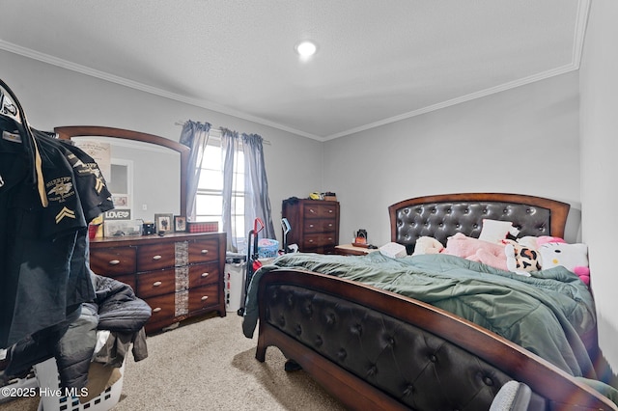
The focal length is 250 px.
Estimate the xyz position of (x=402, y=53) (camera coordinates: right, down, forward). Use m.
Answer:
(0.80, -1.30, 2.17)

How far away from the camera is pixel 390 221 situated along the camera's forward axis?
3613 millimetres

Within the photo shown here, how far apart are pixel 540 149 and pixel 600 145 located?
4.61 feet

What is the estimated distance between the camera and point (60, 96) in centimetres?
233

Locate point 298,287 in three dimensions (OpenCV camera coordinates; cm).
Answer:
(-7, 53, 166)

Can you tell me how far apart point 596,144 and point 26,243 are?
2794 millimetres

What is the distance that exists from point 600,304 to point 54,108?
4.22m

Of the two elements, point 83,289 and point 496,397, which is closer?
point 496,397

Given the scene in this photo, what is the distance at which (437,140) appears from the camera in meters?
3.21

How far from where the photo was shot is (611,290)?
3.54 feet

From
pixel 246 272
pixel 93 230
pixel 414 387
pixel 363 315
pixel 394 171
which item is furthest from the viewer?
pixel 394 171

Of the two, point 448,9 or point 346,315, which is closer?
point 346,315

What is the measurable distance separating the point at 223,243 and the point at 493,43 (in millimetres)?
3106

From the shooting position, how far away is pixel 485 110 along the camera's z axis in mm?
2846

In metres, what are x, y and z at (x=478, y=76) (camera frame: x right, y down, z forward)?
(1.70, -1.29, 2.54)

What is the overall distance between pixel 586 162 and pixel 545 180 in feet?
2.31

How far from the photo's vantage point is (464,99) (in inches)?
117

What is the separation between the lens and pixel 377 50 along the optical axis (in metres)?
2.13

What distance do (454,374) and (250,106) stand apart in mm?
3302

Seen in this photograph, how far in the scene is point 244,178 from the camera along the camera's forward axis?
3602 mm

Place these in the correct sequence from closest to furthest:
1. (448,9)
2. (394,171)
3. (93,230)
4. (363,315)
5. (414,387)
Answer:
(414,387), (363,315), (448,9), (93,230), (394,171)

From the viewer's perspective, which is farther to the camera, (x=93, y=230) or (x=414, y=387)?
(x=93, y=230)

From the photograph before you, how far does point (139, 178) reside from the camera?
273 centimetres
